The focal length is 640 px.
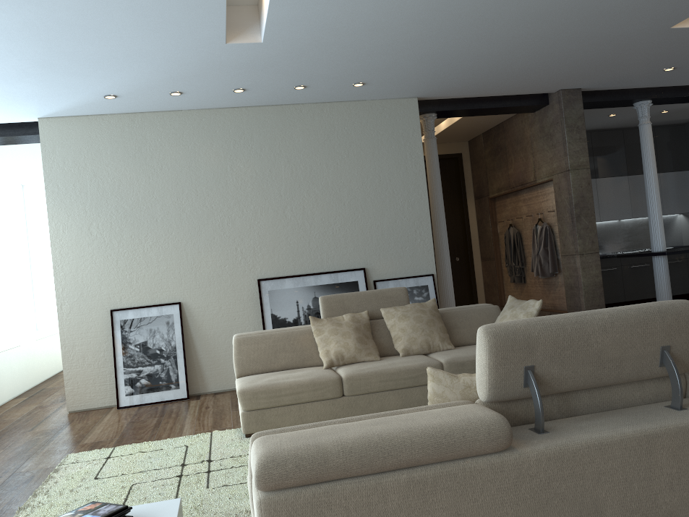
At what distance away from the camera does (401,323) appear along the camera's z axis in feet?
17.5

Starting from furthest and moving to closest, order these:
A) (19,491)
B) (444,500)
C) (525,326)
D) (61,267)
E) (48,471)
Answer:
(61,267) > (48,471) > (19,491) > (525,326) > (444,500)

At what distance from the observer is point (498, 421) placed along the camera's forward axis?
6.16ft

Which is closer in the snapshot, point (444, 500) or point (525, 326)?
point (444, 500)

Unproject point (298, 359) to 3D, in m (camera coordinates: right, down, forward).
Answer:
(-0.38, 0.83, 5.23)

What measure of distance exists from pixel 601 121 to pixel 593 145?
2.52 ft

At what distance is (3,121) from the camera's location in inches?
256

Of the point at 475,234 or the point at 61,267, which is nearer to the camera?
the point at 61,267

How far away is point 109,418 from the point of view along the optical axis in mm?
5992

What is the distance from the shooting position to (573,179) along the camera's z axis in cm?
758

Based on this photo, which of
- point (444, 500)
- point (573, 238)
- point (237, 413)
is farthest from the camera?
point (573, 238)

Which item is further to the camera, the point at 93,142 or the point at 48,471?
the point at 93,142

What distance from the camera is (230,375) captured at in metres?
6.78

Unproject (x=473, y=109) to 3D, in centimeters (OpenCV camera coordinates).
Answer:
(155, -180, 772)

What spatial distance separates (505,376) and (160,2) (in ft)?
11.0

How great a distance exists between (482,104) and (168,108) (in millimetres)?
3664

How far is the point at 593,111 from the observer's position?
30.0 ft

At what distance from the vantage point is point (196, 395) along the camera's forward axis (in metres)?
6.69

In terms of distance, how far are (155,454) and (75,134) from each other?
12.0 feet

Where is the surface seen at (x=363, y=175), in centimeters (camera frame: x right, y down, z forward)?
(21, -92, 711)

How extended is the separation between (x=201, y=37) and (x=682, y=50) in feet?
15.9

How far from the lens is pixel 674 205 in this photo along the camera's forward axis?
10.9 meters

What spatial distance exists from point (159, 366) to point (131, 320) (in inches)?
21.5
